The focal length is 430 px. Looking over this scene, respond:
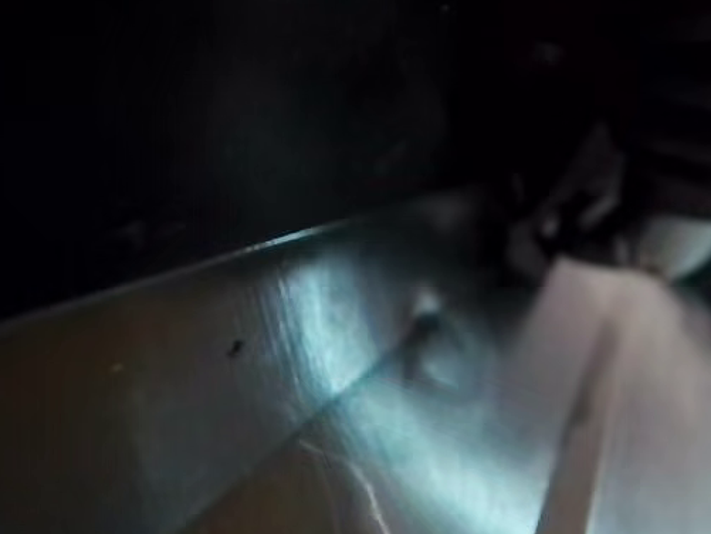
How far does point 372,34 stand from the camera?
0.238 feet

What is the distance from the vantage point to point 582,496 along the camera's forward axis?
0.071m

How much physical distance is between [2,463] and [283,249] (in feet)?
0.137

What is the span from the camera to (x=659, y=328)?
0.370ft

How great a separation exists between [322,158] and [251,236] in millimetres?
17

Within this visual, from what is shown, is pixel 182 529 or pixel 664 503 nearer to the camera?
pixel 182 529

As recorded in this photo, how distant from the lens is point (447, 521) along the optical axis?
0.061 meters

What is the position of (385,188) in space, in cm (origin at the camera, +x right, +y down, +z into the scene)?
(0.6, -1.5, 8.3)

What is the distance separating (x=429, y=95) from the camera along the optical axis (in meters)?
0.085

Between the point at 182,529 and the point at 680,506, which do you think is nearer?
the point at 182,529

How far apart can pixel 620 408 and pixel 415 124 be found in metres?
0.074

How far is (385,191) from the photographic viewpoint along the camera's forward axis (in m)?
0.083

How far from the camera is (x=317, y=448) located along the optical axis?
6.2 cm

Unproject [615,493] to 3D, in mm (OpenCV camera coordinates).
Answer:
(47, 41, 73)

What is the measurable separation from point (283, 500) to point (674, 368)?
0.104 m

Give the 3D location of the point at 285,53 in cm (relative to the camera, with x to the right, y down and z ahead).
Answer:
(-1.0, -3.0, 6.2)

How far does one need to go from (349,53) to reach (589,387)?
0.082 metres

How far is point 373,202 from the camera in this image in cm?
8.2

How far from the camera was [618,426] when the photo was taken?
0.276ft
